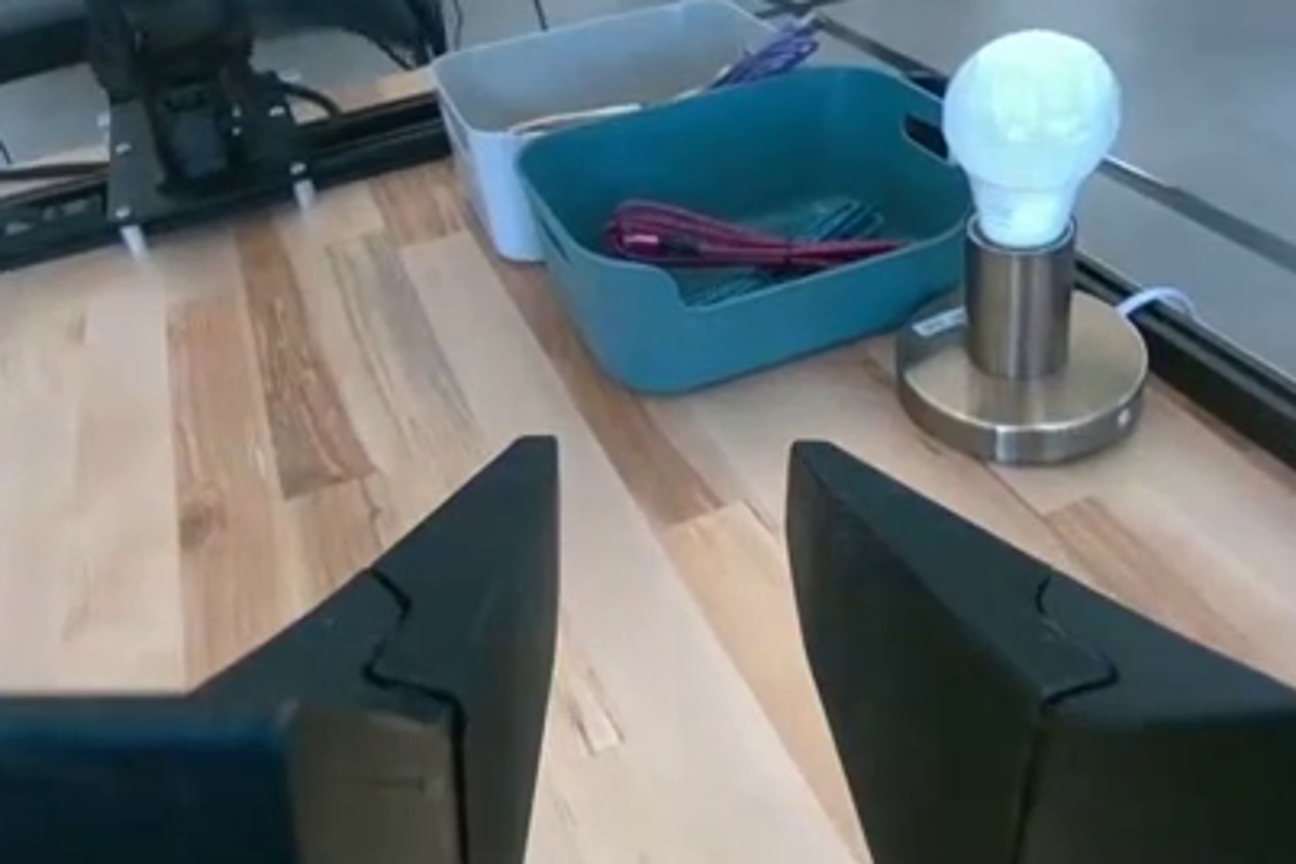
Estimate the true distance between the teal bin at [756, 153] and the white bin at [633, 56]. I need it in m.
0.142
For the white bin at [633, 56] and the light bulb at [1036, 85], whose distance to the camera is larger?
white bin
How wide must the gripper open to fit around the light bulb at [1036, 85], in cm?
5.4
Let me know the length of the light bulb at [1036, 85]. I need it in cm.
7.7
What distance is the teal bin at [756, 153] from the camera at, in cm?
55.7
